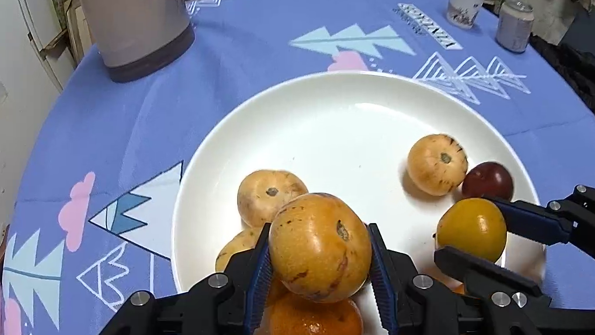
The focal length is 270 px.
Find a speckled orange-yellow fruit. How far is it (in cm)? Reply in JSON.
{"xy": [320, 247], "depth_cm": 8.7}
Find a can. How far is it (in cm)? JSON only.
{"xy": [513, 24], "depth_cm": 32.2}
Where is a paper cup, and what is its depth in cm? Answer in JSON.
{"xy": [467, 2], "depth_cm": 35.3}
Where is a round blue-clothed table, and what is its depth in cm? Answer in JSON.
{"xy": [250, 26], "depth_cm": 36.2}
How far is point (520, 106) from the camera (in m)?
0.272
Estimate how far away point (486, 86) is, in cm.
29.0
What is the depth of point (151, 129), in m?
0.241
